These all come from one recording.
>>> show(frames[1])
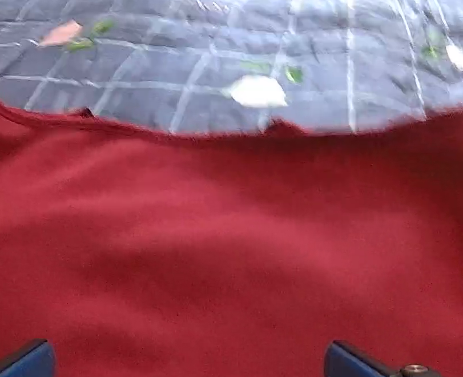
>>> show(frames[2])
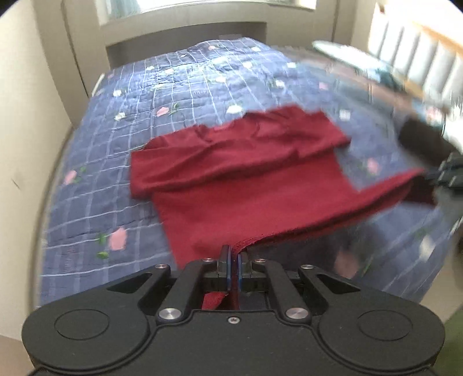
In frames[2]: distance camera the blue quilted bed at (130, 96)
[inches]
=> ~29 inches
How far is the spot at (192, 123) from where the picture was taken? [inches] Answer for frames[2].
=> ~23 inches
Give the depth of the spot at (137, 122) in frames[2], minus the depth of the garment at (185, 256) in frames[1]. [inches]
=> 15 inches
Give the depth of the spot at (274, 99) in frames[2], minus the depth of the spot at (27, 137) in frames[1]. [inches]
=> 14 inches
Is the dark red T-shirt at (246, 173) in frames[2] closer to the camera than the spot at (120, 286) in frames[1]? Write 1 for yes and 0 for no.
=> 0
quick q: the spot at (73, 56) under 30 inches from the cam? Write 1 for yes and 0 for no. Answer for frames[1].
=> 1
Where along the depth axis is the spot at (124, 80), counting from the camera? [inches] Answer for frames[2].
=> ~34 inches
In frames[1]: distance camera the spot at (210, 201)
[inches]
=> ~10 inches
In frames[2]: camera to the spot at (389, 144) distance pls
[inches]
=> ~21 inches
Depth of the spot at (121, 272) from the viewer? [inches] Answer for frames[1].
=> ~8 inches
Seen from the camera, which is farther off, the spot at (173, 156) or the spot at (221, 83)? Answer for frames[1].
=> the spot at (221, 83)
